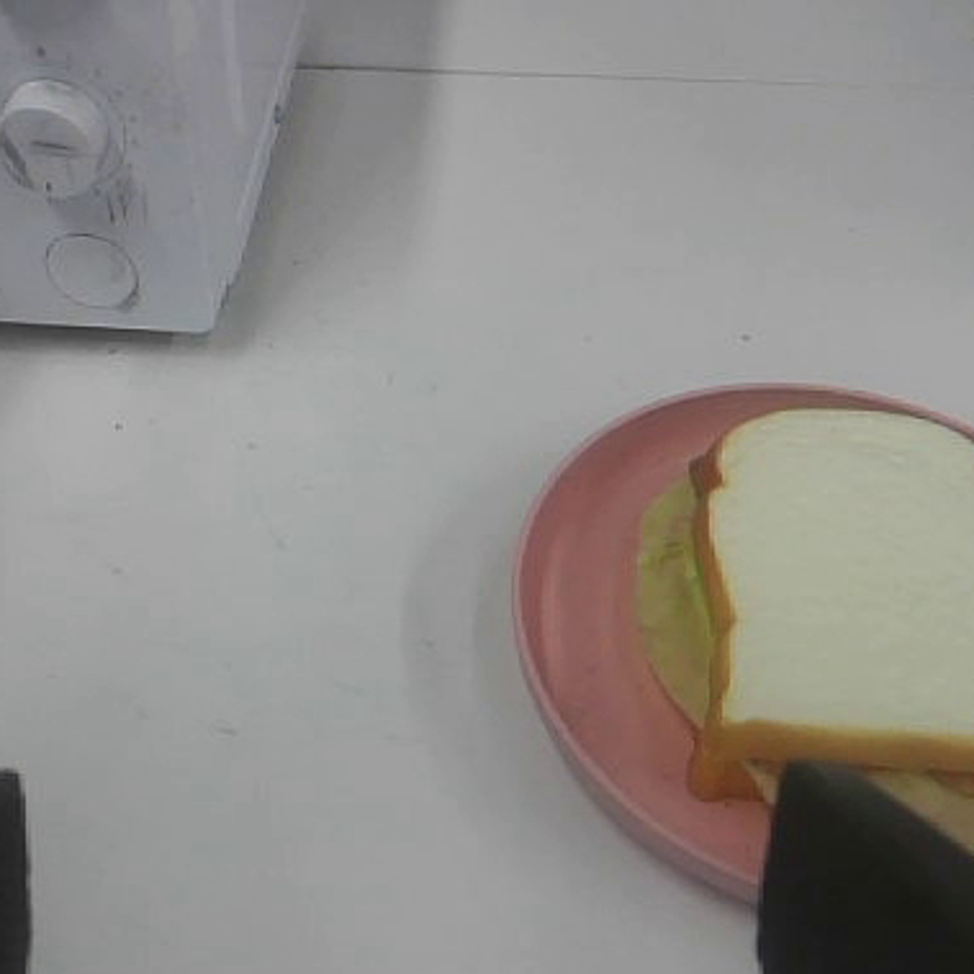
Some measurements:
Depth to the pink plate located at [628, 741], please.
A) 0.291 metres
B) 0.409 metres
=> B
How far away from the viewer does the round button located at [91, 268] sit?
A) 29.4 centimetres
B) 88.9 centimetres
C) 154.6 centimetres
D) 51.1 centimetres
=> D
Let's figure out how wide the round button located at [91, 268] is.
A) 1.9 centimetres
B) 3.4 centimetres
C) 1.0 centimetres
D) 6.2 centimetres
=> B
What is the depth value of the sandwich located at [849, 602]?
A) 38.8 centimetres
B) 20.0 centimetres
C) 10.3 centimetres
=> A
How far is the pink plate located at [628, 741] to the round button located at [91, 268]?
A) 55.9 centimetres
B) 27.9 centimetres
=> B
